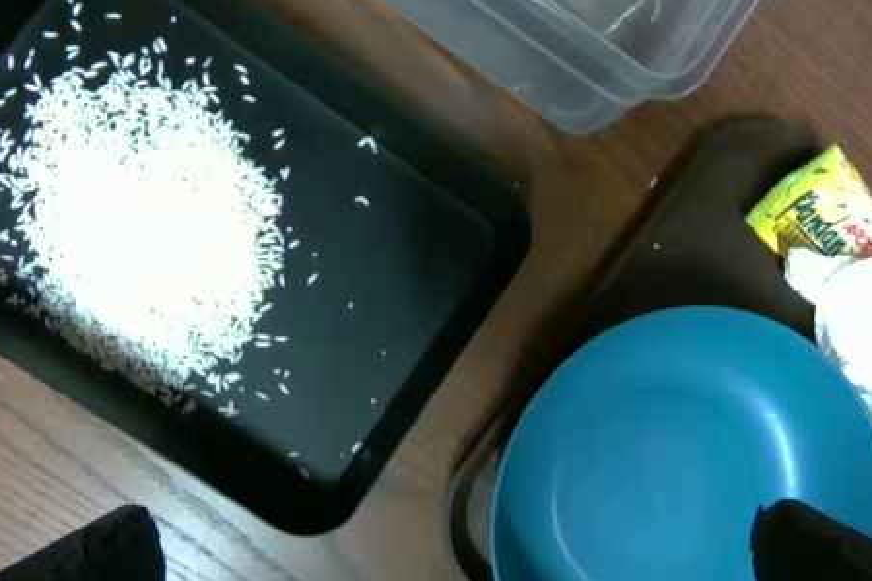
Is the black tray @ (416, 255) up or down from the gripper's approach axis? down
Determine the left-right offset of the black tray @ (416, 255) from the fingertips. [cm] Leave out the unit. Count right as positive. -1.8
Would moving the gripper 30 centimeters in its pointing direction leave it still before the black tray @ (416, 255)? Nope
